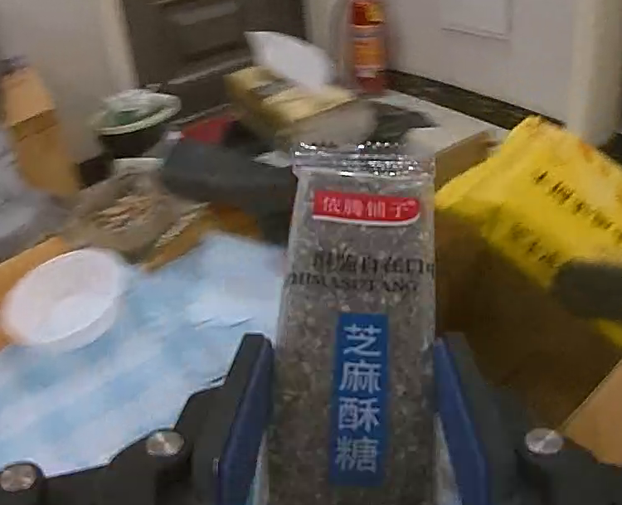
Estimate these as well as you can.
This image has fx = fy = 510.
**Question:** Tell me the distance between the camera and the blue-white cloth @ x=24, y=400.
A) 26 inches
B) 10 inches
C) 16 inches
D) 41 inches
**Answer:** C)

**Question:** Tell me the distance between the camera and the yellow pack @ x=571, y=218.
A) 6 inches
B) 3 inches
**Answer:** A)

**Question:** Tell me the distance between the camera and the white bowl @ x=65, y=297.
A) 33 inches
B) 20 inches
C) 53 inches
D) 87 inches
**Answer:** B)

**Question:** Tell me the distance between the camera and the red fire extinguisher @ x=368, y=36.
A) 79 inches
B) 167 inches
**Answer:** A)

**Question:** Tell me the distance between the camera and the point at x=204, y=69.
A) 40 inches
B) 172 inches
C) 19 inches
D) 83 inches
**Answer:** D)

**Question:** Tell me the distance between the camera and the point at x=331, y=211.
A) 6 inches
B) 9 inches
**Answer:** A)

